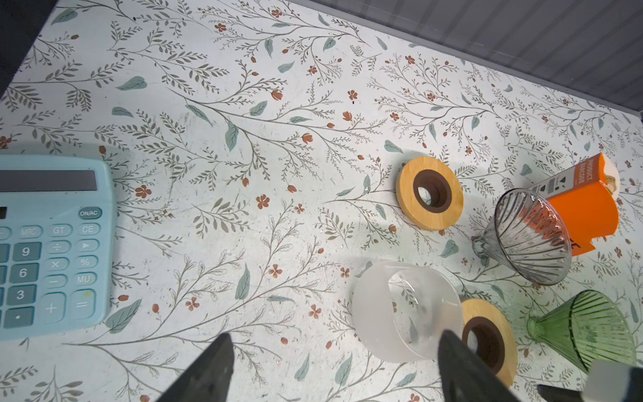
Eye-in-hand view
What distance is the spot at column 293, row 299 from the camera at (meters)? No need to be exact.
0.30
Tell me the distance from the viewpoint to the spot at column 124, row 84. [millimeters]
335
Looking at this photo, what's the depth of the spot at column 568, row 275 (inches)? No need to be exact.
16
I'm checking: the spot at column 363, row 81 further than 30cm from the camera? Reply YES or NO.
YES
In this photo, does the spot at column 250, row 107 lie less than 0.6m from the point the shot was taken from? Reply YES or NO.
YES
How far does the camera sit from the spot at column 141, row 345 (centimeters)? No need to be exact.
26
